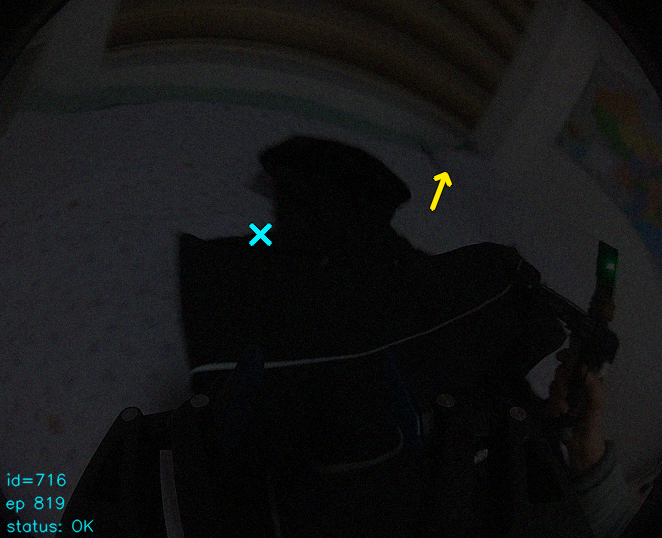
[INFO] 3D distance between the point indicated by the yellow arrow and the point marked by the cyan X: 30.0in.
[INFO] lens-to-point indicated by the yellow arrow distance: 30.6in.
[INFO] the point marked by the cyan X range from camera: 11.8in.
